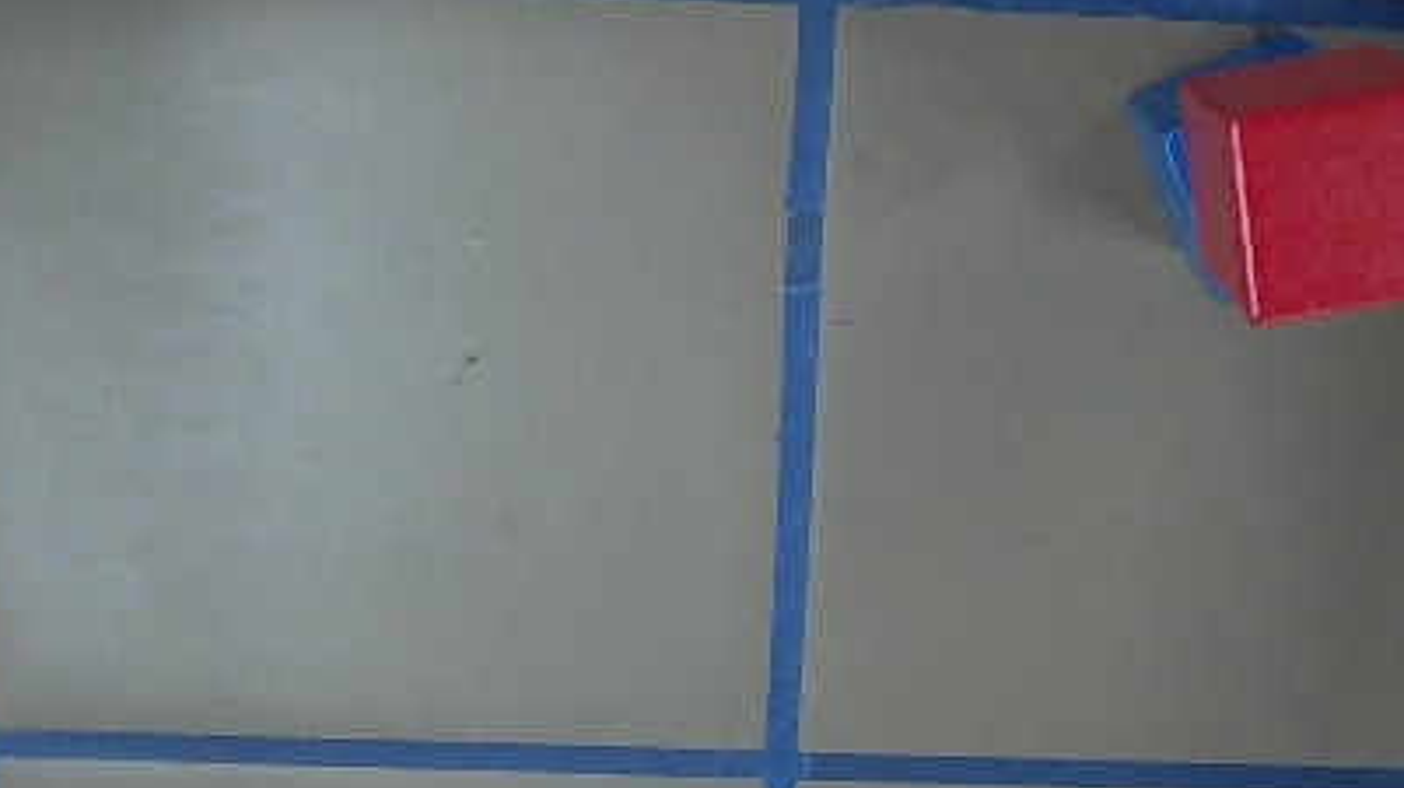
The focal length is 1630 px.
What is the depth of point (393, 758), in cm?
49.9
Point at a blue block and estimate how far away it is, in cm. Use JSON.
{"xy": [1153, 110], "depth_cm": 42.0}
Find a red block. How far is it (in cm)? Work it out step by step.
Position in the image: (1325, 169)
Edges: (1309, 57), (1347, 310)
Size in the image = √((1347 − 1309)² + (310 − 57)²) = 256 px
Real size ≈ 5.9 cm
Depth = focal length × real size ÷ size in the image = 1630 × 5.9 ÷ 256 = 37.6 cm
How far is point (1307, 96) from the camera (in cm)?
35.2
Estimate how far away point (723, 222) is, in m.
0.451
